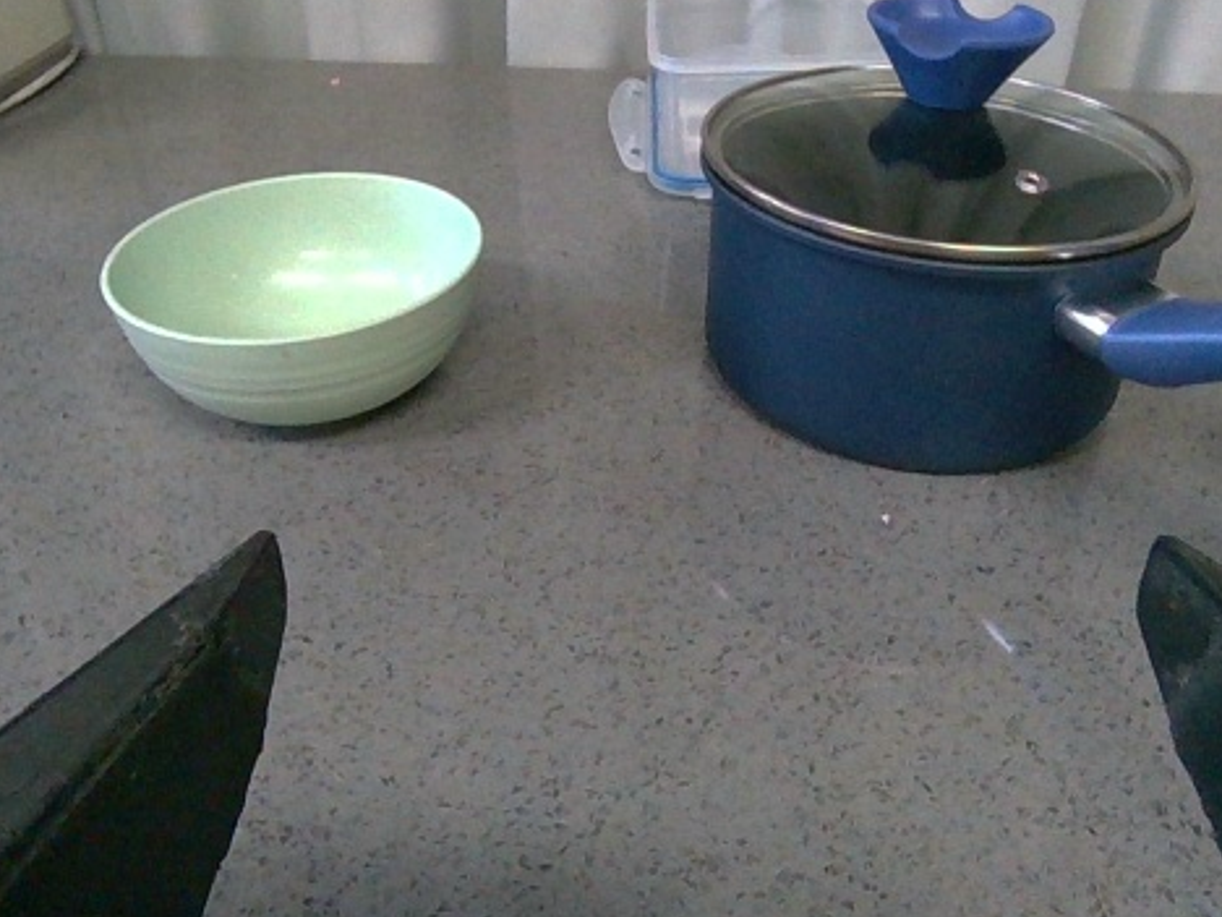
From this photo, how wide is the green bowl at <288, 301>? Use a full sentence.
Side to side, the width of the green bowl at <288, 301> is about 0.116 metres.
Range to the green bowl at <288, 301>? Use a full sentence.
In this image, the depth of the green bowl at <288, 301> is roughly 0.430 metres.
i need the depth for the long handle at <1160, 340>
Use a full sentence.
Seen from the camera, the long handle at <1160, 340> lies at a depth of 0.282 metres.
